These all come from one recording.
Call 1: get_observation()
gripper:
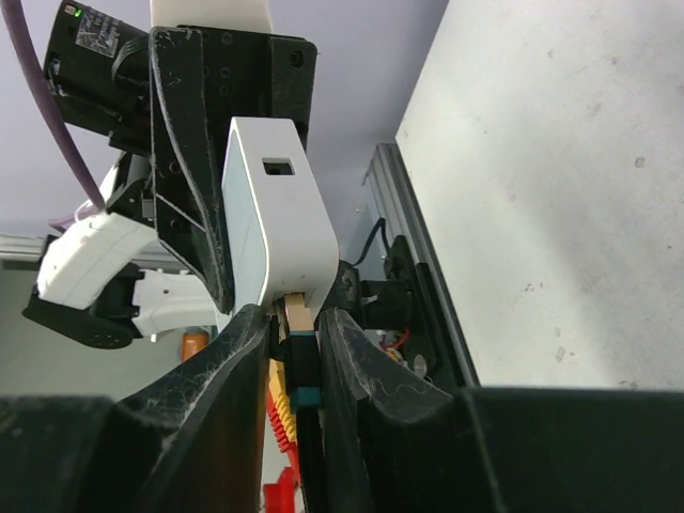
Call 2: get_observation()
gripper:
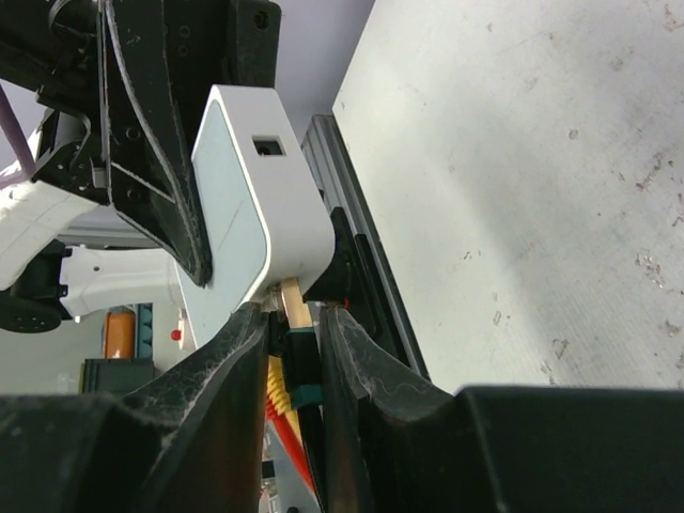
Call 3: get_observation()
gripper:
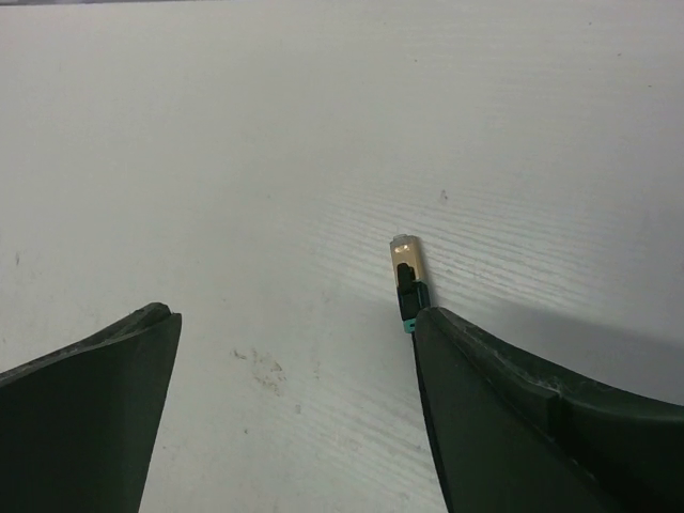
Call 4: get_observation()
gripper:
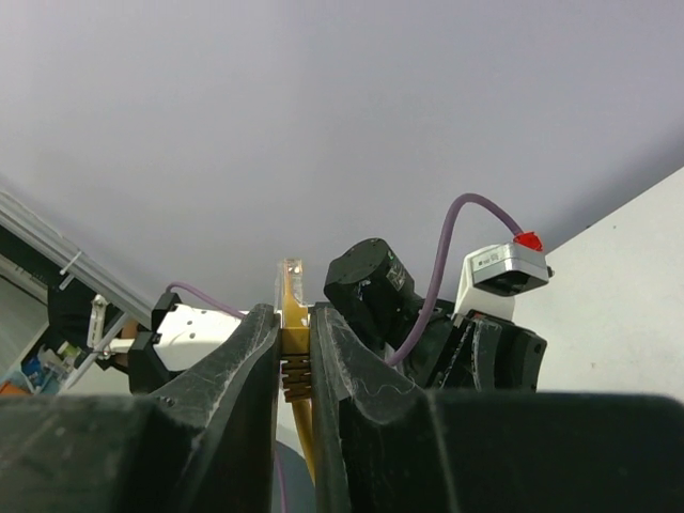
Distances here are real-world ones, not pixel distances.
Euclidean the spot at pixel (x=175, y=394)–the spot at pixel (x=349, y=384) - 0.030 m
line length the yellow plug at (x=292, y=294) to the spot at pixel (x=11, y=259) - 0.979 m
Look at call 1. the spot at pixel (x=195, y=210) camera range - 0.210 m
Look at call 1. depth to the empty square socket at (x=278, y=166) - 0.156 m
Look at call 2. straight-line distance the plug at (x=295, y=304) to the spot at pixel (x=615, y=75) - 0.272 m
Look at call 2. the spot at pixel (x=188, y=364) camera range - 0.089 m
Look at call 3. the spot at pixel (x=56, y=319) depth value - 0.355 m
